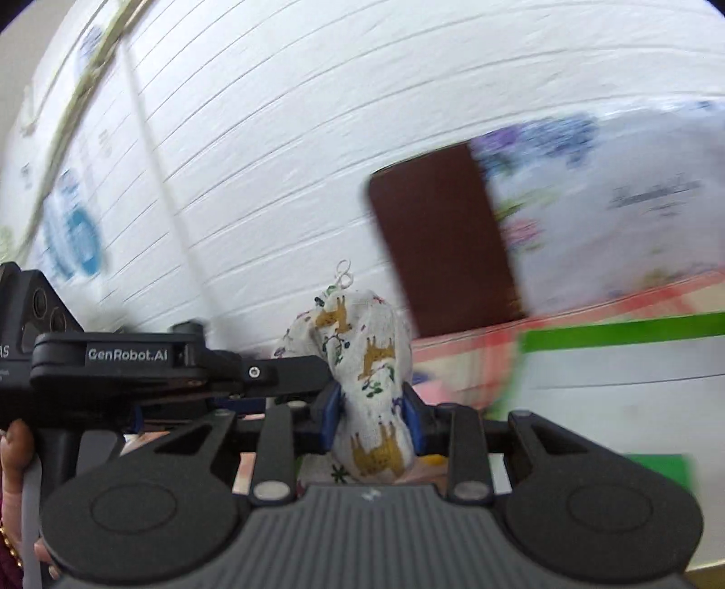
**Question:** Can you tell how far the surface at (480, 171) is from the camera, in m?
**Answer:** 0.371

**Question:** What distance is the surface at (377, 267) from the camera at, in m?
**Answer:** 0.488

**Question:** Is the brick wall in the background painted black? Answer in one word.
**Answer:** No

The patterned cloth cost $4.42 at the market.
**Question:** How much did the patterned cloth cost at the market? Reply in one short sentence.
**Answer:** The patterned cloth cost $4.42.

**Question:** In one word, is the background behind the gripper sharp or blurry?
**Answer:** Blurry

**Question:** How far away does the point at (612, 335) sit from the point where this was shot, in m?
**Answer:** 0.231

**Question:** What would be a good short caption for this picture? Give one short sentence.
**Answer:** A black gripper holds a bunched-up white cloth printed with animals and plants.

